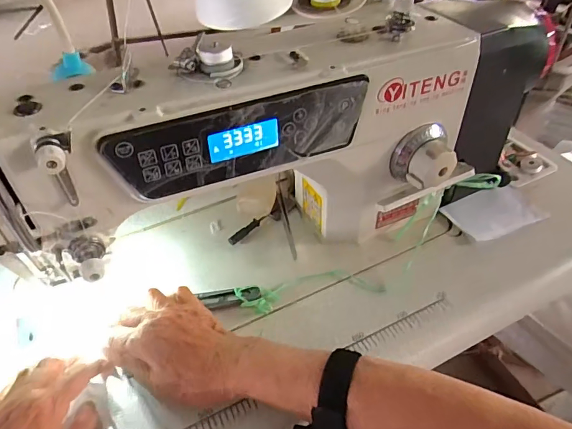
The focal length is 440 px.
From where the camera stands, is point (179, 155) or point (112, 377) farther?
point (112, 377)

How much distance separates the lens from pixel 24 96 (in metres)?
0.309

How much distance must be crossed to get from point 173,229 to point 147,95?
0.743ft

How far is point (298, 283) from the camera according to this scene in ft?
1.484

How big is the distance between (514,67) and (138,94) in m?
0.343

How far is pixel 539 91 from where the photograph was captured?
62.34 inches

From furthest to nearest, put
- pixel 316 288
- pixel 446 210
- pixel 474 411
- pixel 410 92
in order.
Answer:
1. pixel 446 210
2. pixel 316 288
3. pixel 410 92
4. pixel 474 411

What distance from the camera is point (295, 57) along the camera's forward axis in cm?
34.8

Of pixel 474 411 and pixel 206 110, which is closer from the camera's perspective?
pixel 474 411

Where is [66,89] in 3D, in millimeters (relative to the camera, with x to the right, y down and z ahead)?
(-159, -91, 320)

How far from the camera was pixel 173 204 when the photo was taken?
0.542 m

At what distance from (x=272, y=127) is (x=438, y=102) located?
0.547 ft

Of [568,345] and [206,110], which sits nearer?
[206,110]

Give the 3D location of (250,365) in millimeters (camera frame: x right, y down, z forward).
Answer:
(-26, 113, 331)

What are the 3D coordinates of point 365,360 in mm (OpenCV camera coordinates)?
(58, 106, 322)

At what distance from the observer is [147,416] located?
1.115 ft

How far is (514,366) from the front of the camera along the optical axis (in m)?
0.948

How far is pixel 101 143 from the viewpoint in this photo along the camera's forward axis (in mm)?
291

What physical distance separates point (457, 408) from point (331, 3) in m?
0.598

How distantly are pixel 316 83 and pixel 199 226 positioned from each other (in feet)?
0.806

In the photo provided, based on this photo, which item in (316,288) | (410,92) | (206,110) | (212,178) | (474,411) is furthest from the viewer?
(316,288)

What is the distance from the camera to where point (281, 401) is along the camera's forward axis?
31.7cm

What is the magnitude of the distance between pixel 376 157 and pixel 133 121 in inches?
8.73
